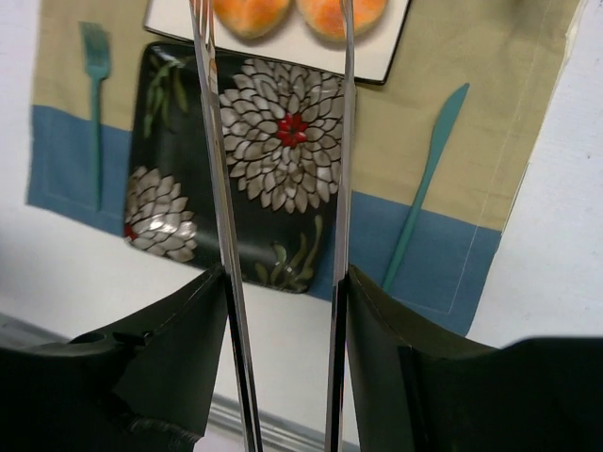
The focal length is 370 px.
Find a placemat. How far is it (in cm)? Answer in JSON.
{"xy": [503, 46], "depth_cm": 27.7}
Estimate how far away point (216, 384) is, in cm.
39.7
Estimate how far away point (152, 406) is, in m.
0.074
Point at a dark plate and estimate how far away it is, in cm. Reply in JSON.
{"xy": [281, 108], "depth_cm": 31.8}
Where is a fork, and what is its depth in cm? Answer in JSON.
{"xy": [97, 61], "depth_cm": 34.9}
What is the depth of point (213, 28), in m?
0.312
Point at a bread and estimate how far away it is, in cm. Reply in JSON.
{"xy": [250, 19], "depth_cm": 28.0}
